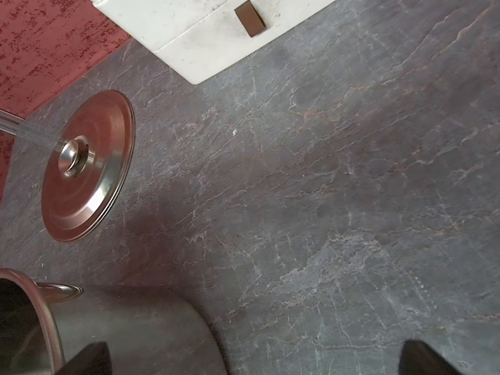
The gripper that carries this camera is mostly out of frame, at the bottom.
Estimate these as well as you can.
finger-to-steel pot at 4,338 gap: 36.1 centimetres
